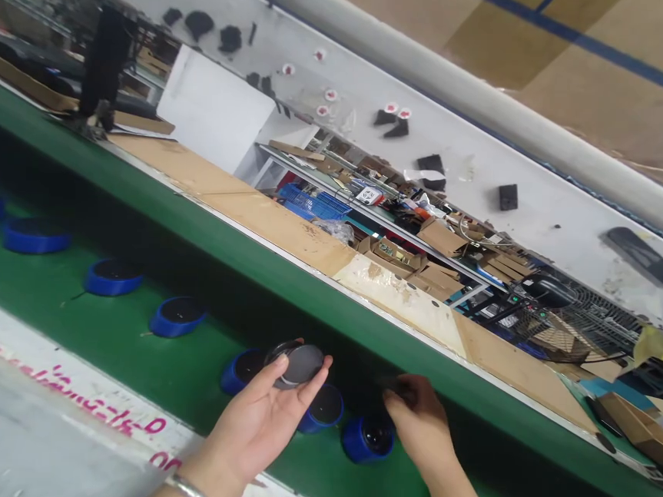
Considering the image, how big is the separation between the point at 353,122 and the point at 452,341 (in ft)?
2.77

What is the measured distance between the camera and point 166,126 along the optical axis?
990 millimetres

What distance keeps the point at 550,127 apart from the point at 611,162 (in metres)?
0.03

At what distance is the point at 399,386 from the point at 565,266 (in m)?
0.40

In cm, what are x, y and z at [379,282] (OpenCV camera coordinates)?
(16.5, 15.0, 80.9)

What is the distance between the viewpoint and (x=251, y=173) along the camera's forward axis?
7.435 feet

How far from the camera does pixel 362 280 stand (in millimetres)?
762

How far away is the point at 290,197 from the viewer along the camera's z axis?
8.336ft

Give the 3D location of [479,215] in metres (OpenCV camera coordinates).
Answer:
(0.072, -0.021, 0.108)

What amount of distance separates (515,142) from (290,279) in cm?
56.8

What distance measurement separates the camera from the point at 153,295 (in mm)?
418

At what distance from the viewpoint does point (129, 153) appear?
74.5 cm

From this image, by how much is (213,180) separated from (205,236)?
399 mm

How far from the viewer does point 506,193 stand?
0.10m

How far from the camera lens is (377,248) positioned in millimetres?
1995

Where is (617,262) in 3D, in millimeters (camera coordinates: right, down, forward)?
(131, 9, 96)

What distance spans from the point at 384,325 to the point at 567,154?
0.62 meters

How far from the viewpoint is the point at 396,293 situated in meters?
0.81
